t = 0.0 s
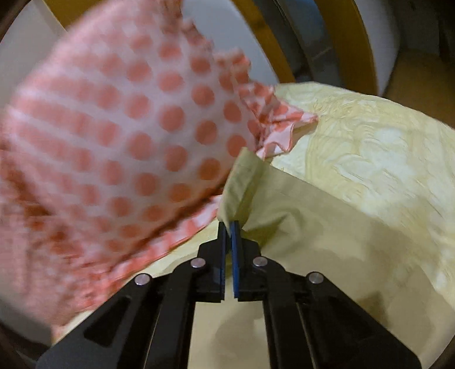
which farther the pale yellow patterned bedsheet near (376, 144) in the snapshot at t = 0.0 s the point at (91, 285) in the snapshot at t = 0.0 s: the point at (91, 285) in the snapshot at t = 0.0 s
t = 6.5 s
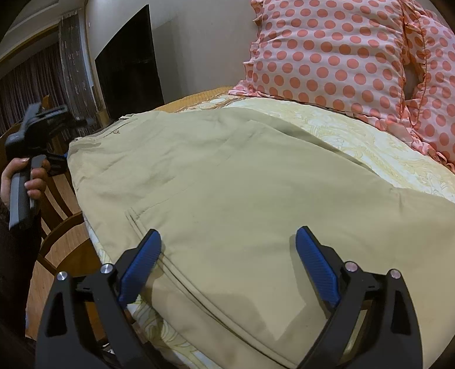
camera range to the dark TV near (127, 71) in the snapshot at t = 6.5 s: 68.1 centimeters
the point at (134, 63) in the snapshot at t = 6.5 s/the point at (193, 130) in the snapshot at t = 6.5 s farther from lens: the point at (134, 63) in the snapshot at t = 6.5 s
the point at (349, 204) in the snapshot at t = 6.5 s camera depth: 12.5 centimeters
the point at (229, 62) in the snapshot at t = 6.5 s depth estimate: 60.1 centimeters
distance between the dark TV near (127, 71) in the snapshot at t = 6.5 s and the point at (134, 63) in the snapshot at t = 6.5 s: 6.3 centimeters
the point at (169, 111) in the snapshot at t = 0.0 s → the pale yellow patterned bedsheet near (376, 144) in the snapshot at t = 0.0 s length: 20.1 centimeters
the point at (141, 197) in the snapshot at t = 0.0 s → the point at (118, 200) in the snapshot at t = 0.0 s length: 2.5 centimeters
